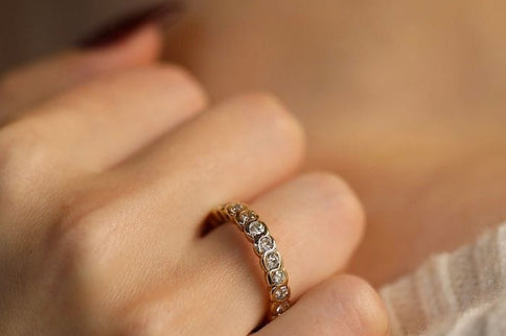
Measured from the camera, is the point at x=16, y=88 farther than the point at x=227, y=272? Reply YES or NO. YES
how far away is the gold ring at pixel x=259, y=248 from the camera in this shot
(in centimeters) 21.8
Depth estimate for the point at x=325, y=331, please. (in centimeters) 20.8
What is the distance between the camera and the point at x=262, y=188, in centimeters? 23.9
